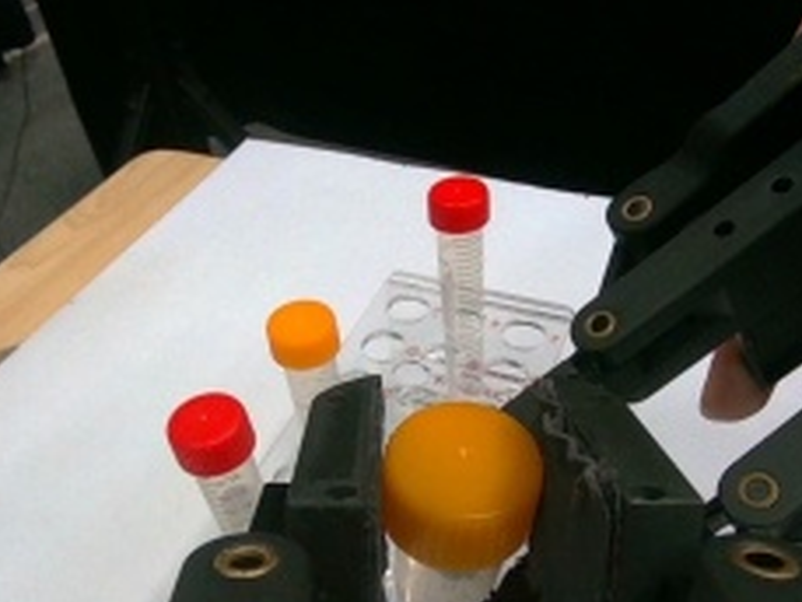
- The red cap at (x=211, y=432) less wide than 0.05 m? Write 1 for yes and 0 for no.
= 1
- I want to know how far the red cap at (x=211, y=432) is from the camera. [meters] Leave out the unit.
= 0.190
